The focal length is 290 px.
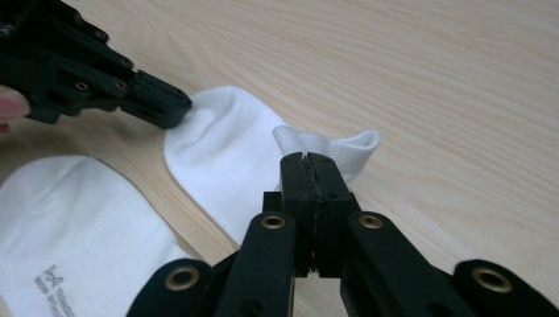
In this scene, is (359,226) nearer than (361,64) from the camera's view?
Yes

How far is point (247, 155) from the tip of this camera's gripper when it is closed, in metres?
0.086

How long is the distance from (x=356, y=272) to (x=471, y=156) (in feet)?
0.550

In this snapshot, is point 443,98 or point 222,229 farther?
point 443,98

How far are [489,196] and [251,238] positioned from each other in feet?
0.577

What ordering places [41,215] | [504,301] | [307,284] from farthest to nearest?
[41,215], [307,284], [504,301]

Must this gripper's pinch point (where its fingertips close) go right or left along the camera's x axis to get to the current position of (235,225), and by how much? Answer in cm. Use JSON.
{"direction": "left", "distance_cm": 3.4}

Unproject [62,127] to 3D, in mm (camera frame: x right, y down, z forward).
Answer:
(-163, -23, 214)

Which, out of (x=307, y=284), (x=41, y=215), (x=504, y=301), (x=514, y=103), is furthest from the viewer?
(x=514, y=103)

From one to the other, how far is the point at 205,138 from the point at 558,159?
0.775ft

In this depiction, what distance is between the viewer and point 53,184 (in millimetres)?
186

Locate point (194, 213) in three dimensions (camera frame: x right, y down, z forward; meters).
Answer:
(-0.051, 0.033, 0.173)

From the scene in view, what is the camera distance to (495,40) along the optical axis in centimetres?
26.1

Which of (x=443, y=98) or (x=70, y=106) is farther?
(x=443, y=98)

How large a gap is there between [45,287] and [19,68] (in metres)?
0.113

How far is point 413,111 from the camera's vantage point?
21.4 cm

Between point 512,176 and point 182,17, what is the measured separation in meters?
0.313

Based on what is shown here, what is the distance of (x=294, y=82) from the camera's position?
23.5 centimetres

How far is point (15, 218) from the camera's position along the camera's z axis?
0.174 meters

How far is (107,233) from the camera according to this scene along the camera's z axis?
6.46 inches

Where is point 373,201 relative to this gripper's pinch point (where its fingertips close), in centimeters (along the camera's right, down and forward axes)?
(4.9, 2.0, 6.2)

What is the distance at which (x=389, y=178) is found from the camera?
0.600 feet

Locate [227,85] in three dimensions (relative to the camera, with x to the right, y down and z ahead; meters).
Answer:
(-0.042, -0.060, 0.234)

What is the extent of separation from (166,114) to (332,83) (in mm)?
130

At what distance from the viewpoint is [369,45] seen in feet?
0.852

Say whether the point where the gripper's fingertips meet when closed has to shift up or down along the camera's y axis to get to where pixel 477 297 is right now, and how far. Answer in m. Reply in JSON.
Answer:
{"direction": "down", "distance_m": 0.019}

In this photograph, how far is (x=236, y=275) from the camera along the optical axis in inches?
2.06
